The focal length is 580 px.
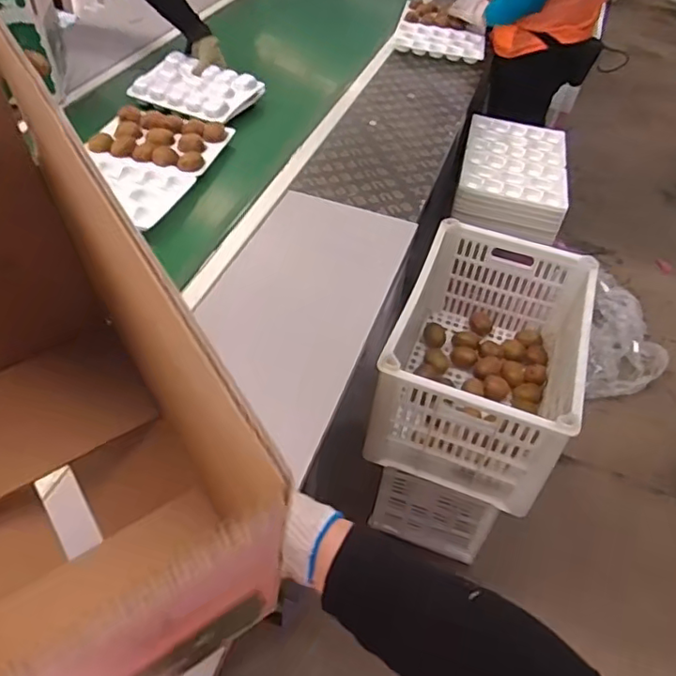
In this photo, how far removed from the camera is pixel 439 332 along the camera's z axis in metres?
1.470

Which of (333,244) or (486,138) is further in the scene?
(486,138)

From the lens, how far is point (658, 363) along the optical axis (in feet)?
7.871

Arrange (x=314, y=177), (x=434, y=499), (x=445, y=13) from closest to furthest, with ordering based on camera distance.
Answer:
1. (x=314, y=177)
2. (x=434, y=499)
3. (x=445, y=13)

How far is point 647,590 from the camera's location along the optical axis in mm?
1699

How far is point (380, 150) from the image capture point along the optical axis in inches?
60.42

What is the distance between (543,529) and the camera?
6.672 feet

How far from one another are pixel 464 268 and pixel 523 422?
1.789 feet

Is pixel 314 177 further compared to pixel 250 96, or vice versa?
pixel 250 96

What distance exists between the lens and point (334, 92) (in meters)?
1.767

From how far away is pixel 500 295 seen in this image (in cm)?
151.7

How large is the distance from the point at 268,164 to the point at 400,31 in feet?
3.582

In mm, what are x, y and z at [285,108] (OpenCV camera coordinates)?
(-146, -644, 1634)

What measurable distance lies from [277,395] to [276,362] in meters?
0.074

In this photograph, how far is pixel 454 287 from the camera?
1.533 m

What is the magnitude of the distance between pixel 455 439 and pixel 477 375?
278 mm

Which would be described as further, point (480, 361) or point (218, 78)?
point (218, 78)

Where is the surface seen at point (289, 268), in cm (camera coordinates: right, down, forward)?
(-9.7, -13.8, 116.2)

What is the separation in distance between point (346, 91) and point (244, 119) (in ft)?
1.286

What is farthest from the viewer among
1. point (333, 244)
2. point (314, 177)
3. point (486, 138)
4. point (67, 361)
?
point (486, 138)

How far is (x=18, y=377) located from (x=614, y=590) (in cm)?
183.3

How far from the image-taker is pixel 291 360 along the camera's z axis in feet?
3.217

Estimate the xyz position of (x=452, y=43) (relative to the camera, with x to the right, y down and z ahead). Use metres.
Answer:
(0.413, -1.064, 2.105)
